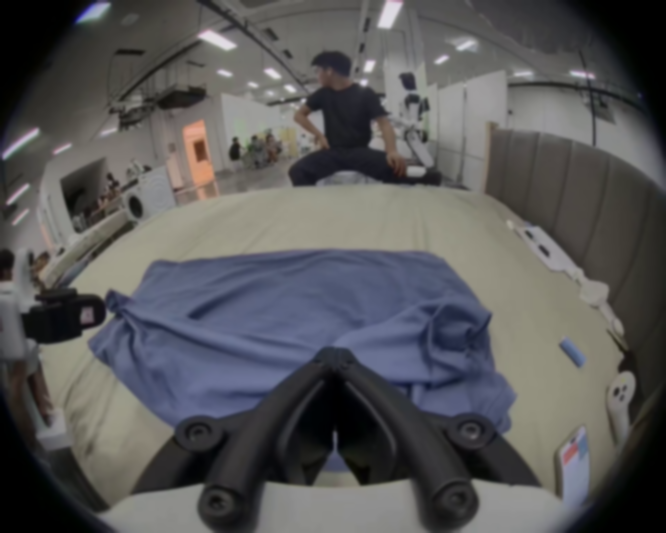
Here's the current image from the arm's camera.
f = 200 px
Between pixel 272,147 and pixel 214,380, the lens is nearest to pixel 214,380.
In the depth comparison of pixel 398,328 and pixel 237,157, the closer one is pixel 398,328.
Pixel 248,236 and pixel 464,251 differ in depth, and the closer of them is pixel 464,251.
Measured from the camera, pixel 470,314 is 17.1 cm away.
